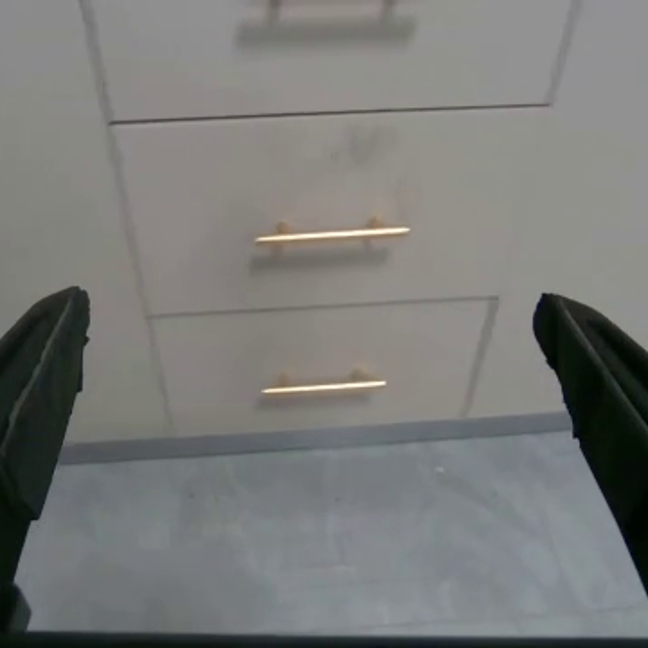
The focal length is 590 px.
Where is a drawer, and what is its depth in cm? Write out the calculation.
Pixel: (206, 56)
Endpoints: (103, 60), (555, 60)
Apparent span = 555 - 103 = 452 px
Physical span: about 43.2 cm
Distance from the camera = focal length * physical span / apparent span = 590 * 43.2 / 452 = 56.4 cm
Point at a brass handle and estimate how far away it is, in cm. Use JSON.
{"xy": [360, 380], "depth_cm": 84.3}
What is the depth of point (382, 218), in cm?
66.9
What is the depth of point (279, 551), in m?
0.77
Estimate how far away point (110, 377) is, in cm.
78.2
